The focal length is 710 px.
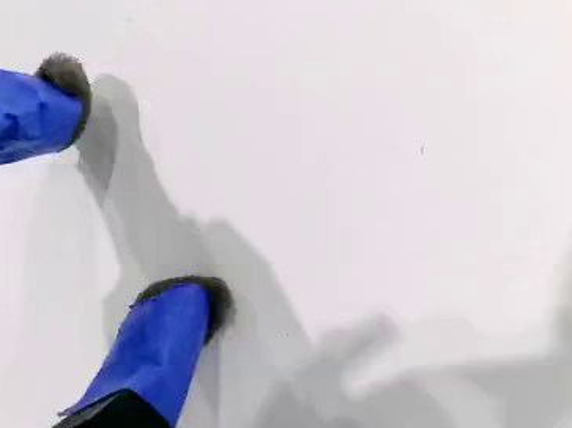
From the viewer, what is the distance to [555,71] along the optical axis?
0.109 metres

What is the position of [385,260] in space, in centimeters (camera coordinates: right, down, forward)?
(1.8, 0.8, 12.8)

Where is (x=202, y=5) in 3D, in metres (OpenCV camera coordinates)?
(-0.016, -0.039, 0.134)

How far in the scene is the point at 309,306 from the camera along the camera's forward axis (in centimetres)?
13.6

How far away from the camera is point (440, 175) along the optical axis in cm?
12.0

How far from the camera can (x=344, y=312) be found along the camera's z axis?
13.3cm

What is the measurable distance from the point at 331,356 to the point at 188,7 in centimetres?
7.2

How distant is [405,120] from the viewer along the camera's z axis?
0.121m

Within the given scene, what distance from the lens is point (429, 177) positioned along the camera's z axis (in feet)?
0.398

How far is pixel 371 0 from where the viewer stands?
119 millimetres

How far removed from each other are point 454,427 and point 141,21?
0.097 metres

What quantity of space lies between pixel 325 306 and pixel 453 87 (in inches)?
1.83

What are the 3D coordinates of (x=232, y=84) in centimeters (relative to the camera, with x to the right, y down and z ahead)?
(-1.0, -2.5, 13.4)

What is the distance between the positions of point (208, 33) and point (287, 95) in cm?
2.0

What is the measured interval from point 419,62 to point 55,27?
3.15 inches

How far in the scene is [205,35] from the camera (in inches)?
5.32

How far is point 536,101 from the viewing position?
11.1 cm

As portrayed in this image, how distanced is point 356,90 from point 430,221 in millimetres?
26
